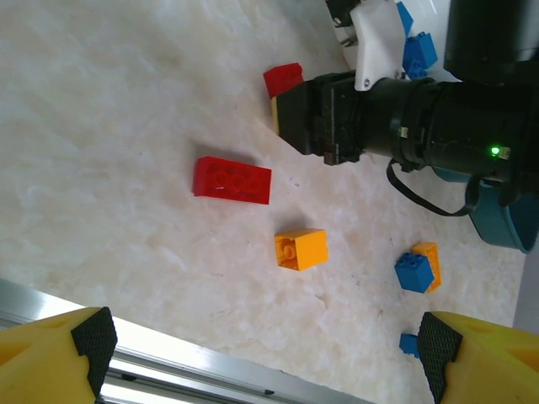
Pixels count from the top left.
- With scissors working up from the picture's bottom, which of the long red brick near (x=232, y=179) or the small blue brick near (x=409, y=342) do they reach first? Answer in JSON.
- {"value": "the small blue brick"}
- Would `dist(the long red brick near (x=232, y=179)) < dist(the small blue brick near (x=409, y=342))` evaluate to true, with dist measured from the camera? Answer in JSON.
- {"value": "yes"}
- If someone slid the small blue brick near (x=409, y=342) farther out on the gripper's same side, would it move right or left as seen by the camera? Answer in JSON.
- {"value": "right"}
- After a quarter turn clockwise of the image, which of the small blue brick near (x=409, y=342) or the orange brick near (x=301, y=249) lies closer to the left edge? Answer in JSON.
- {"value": "the small blue brick"}
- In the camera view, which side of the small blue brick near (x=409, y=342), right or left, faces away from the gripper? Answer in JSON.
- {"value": "right"}
